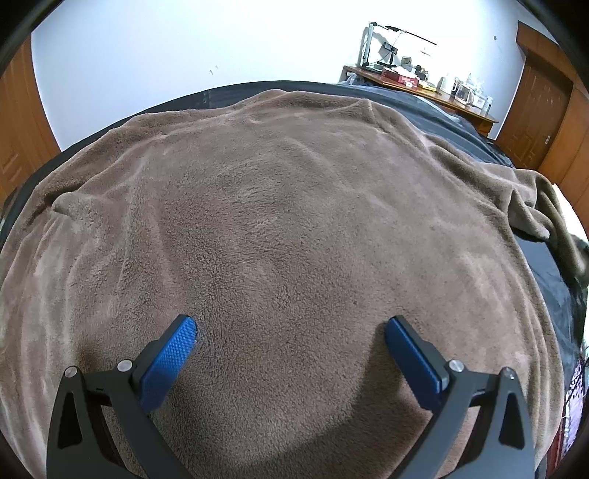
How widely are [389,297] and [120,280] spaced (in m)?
0.155

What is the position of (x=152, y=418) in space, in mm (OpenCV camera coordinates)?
(-67, 81, 72)

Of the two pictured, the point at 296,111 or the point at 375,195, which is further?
the point at 296,111

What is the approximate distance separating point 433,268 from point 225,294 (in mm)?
122

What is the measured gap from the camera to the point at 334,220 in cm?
13.9

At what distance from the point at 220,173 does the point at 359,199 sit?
107 mm

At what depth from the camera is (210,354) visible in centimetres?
9.2

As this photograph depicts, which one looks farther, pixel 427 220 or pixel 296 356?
pixel 427 220

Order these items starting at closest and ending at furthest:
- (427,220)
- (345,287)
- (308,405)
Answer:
(308,405)
(345,287)
(427,220)

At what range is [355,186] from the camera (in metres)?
0.161

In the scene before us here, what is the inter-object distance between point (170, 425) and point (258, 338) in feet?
0.212

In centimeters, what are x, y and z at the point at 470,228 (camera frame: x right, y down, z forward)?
(14.8, -1.8, 14.3)

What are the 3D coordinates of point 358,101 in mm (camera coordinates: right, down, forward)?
(88, -193, 239)

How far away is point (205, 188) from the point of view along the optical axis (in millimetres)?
155

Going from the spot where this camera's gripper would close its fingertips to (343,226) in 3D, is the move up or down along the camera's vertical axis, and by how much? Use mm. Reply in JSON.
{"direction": "up", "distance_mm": 50}

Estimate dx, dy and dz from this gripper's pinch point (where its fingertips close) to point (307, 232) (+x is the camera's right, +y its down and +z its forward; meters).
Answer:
(0.010, -0.046, 0.002)

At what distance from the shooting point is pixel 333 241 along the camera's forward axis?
12.9cm

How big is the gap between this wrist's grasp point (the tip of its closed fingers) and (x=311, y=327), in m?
0.031

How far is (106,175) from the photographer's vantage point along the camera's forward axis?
0.169m

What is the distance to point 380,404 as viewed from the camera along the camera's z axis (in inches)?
3.15

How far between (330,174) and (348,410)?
156mm

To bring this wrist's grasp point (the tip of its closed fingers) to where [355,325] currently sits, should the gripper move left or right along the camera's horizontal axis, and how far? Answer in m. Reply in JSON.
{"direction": "right", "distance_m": 0.031}

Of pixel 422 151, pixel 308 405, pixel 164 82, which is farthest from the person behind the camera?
pixel 164 82

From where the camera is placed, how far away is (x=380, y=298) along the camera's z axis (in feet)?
0.359

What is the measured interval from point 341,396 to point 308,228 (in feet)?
0.305

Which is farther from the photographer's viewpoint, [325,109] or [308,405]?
[325,109]

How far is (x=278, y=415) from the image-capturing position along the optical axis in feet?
0.256
